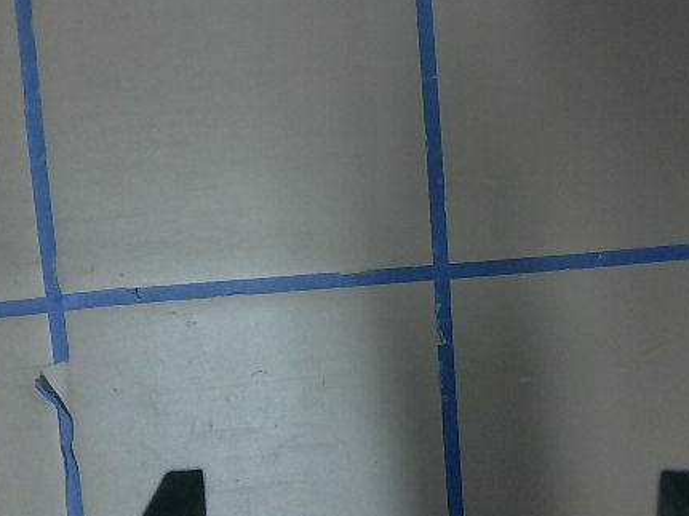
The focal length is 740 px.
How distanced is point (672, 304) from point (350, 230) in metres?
0.213

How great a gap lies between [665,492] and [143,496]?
0.407m

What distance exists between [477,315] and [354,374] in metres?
0.087

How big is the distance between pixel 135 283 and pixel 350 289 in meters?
0.135

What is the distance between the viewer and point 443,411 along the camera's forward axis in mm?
480

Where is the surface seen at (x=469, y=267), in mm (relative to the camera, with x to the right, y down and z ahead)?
(79, 6, 467)

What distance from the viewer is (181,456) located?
482mm

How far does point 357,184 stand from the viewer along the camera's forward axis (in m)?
0.460

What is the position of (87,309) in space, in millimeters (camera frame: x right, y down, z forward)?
(-160, 32, 469)

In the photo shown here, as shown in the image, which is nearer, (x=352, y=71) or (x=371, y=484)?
(x=352, y=71)

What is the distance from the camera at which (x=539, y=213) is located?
0.463m

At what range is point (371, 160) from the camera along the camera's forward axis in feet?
1.501

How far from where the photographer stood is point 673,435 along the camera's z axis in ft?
1.585

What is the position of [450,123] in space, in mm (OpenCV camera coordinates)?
(66, -84, 455)

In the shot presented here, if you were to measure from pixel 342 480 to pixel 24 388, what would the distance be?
20.9cm

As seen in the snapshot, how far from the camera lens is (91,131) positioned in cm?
45.5

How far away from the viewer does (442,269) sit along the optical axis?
467mm

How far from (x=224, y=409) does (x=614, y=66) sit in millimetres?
328

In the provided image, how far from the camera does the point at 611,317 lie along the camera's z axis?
472 millimetres

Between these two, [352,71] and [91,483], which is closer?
[352,71]

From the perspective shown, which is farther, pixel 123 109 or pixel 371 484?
pixel 371 484
